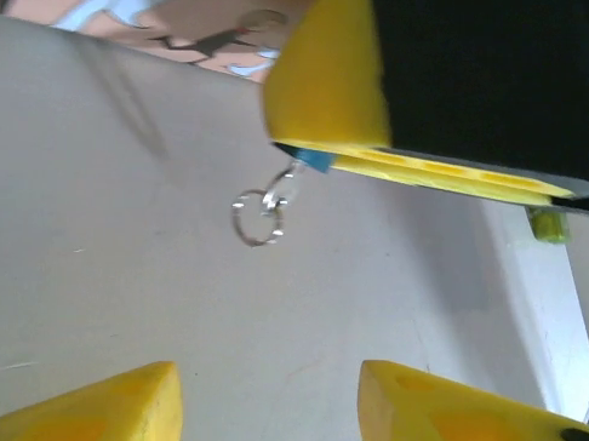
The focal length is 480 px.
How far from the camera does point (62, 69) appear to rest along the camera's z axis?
0.109 meters

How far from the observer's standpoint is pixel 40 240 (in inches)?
3.83

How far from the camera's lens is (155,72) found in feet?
0.434

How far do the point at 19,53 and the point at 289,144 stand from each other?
2.51 inches

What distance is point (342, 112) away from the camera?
8.7 cm

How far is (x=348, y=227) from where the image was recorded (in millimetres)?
200

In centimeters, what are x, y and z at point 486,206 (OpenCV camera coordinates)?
(14.4, -1.1, 36.7)

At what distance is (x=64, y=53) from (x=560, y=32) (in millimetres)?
102

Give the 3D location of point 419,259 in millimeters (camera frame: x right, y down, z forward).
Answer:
(64, 20, 250)

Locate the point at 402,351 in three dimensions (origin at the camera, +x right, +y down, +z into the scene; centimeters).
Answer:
(4.7, 5.8, 21.5)

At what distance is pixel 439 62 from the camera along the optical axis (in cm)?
7.6

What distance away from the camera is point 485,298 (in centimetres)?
32.0

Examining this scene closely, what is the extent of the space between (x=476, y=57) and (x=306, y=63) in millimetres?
33

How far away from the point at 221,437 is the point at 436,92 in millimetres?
101

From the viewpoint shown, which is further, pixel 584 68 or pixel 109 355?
pixel 109 355

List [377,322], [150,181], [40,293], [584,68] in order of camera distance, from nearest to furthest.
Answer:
[584,68], [40,293], [150,181], [377,322]

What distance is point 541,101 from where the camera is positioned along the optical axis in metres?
0.068

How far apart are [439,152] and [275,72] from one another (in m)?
0.040

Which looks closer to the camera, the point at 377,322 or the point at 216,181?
the point at 216,181

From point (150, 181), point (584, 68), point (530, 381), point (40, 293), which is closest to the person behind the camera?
point (584, 68)

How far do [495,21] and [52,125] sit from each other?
0.091 metres

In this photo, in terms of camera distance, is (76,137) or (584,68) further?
(76,137)

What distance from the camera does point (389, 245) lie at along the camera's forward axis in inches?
8.90
